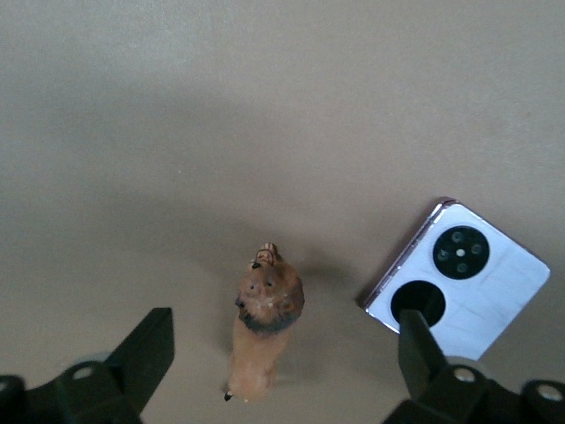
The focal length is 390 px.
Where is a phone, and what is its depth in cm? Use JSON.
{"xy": [462, 273], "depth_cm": 21.9}
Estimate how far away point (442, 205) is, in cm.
22.3
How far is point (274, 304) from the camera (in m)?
0.172
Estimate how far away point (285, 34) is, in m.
0.220
